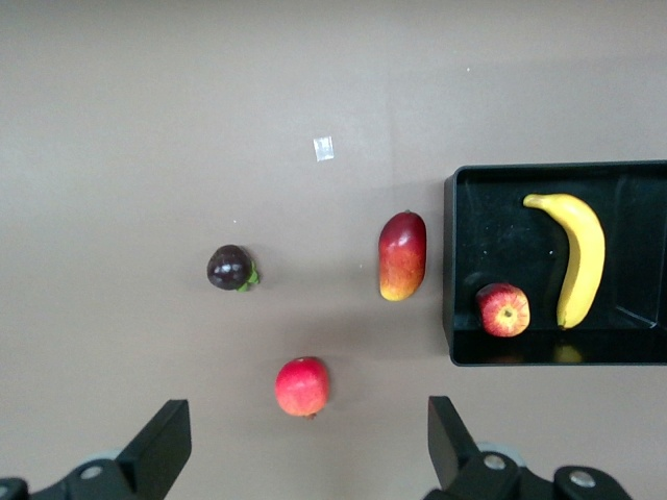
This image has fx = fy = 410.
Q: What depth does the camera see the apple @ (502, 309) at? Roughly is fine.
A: Looks like 51 centimetres.
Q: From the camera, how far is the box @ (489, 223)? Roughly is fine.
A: Depth: 56 centimetres.
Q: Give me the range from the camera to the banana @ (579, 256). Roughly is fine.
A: It's roughly 52 centimetres from the lens.
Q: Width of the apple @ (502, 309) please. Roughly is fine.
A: 6 centimetres or so.
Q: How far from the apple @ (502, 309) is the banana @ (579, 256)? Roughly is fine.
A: That's roughly 12 centimetres.
